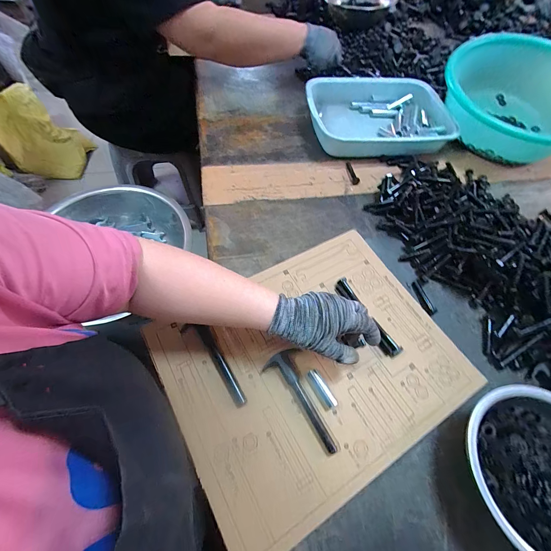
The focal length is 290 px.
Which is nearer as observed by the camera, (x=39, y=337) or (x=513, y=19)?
(x=39, y=337)

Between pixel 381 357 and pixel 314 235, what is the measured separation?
0.235 metres

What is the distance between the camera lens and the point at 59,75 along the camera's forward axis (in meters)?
0.886

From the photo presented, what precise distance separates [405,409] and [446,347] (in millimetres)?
118

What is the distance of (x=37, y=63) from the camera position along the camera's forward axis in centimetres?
90.1

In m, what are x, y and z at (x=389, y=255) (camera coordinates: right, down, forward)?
(0.203, -0.036, 0.515)

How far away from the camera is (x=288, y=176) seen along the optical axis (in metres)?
0.603

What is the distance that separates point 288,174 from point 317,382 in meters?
0.420

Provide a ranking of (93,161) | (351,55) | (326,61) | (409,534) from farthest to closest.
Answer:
(93,161) → (351,55) → (326,61) → (409,534)

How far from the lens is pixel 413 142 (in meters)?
0.613

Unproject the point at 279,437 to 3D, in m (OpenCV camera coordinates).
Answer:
(0.005, 0.194, 0.347)

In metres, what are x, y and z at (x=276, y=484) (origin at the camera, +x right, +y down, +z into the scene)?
(0.001, 0.233, 0.323)

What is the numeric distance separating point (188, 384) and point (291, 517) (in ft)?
0.608

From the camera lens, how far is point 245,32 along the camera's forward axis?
0.684m

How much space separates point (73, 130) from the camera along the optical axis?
70.28 inches

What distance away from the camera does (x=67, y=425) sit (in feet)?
0.549

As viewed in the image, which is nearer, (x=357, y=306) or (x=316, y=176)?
(x=357, y=306)

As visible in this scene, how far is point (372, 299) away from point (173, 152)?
959mm

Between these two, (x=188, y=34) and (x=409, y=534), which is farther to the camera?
(x=188, y=34)

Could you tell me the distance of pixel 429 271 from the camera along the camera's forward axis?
49.3 centimetres

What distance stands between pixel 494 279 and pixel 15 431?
0.571m

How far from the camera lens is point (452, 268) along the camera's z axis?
0.477m

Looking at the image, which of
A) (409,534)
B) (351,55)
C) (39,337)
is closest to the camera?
(39,337)
